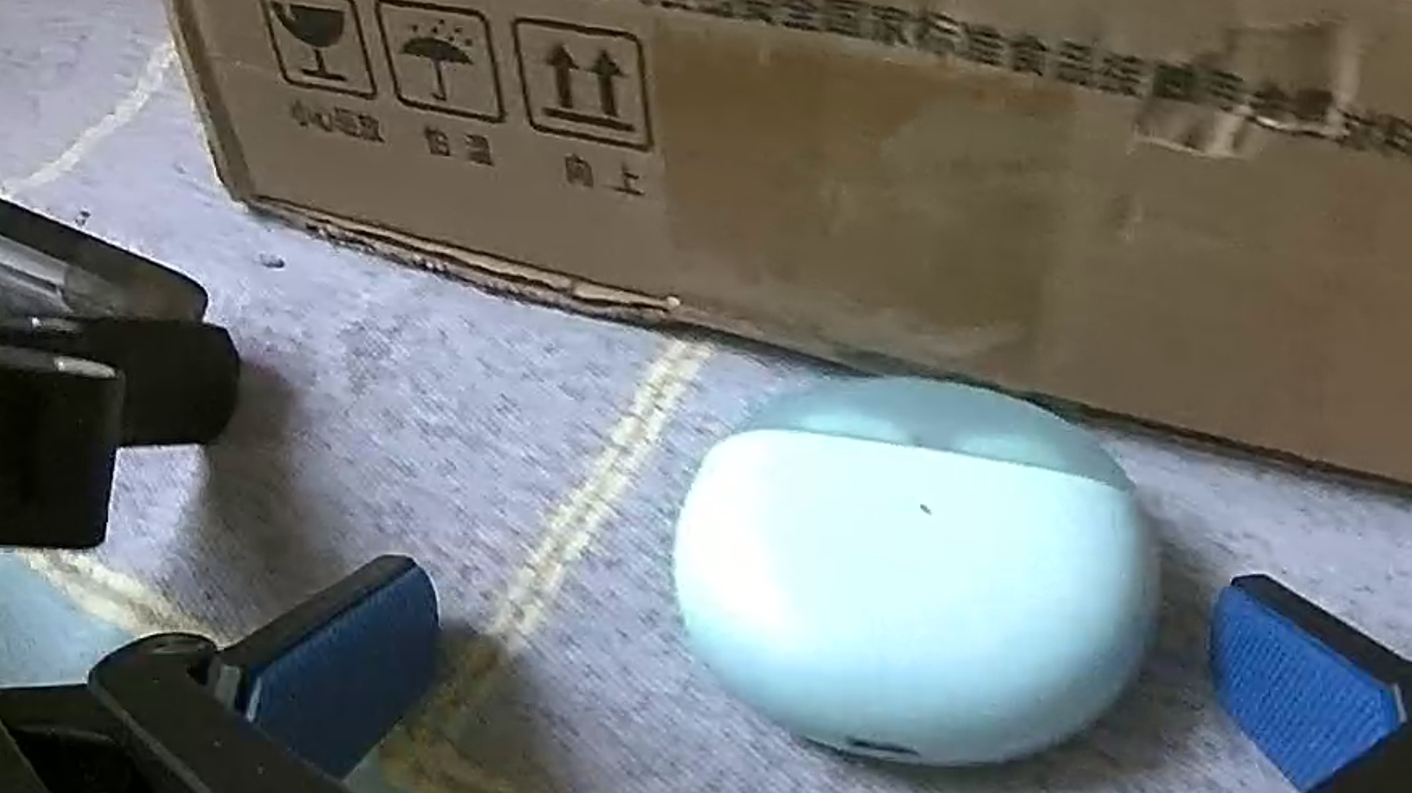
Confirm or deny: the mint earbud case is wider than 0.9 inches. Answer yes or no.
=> Yes.
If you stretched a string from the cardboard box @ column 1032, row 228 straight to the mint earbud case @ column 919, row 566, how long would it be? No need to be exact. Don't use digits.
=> Two inches.
